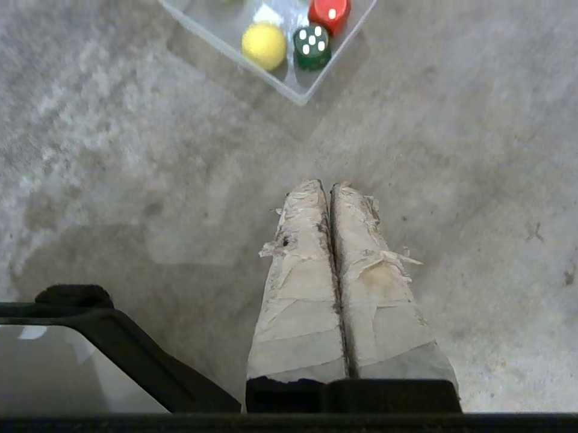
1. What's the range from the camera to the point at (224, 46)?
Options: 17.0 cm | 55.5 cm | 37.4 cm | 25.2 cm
55.5 cm
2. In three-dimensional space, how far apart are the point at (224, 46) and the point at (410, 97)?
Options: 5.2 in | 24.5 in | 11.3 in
11.3 in
